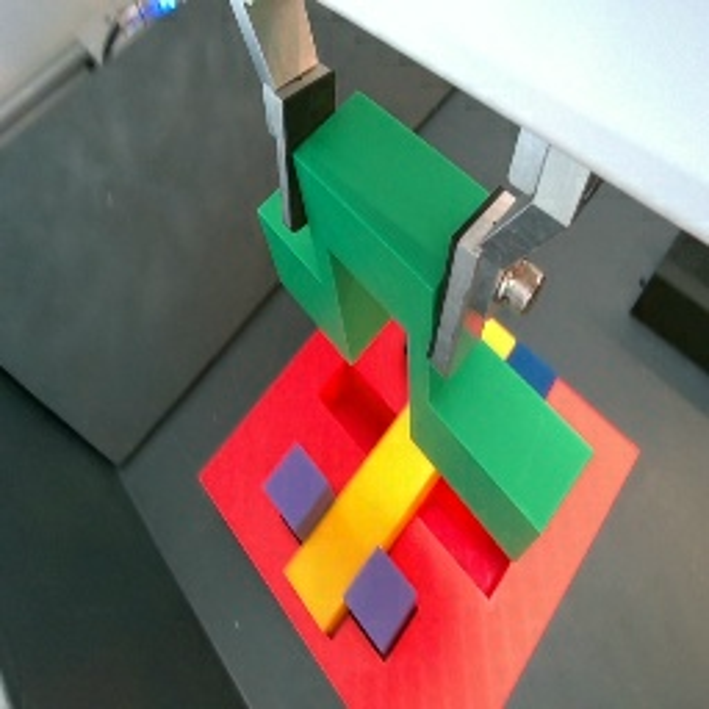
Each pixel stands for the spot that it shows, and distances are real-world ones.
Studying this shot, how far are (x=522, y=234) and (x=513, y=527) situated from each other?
103mm

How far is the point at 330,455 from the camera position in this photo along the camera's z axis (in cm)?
32.7

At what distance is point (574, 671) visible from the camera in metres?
0.305

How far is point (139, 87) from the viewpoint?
37.1cm

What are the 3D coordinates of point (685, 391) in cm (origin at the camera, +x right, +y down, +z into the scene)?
(29.0, 2.2, 36.6)

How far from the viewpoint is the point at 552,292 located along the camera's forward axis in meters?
0.415

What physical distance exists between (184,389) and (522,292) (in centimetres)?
36.9

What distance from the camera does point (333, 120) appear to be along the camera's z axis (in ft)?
0.510

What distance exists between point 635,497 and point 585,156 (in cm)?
35.3

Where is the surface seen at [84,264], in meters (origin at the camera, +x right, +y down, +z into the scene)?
(-0.224, -0.060, 0.367)

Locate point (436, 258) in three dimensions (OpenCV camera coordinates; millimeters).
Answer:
(27, -22, 128)

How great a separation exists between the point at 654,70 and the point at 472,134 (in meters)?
0.486

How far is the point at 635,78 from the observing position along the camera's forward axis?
0.190ft

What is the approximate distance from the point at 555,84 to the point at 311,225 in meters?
0.120

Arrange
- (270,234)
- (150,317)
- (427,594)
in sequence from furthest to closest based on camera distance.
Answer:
(150,317) > (427,594) > (270,234)

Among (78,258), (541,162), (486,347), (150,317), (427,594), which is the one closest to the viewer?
(541,162)

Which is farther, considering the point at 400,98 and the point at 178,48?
the point at 400,98

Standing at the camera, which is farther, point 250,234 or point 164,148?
point 250,234

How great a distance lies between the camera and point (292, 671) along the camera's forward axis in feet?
1.068

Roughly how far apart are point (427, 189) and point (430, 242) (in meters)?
0.016

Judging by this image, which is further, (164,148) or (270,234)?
(164,148)

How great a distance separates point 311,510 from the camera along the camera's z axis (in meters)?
0.266

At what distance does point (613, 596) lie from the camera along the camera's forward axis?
0.318m
